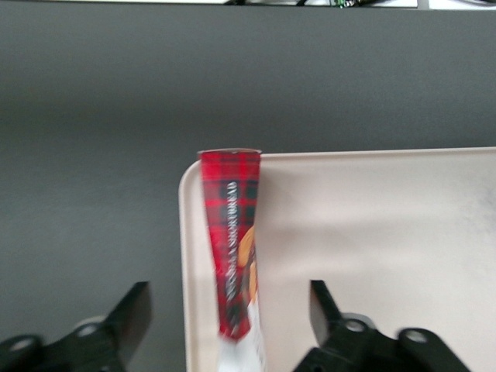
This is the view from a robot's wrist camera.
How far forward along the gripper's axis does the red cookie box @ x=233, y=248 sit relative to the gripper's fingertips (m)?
Approximately 0.022 m.
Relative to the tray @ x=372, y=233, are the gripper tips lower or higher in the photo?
Lower.
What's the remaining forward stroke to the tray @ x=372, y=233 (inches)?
Approximately 5.6 in.
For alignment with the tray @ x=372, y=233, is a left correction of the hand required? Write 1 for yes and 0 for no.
0
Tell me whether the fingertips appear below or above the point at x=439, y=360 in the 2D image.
Above.
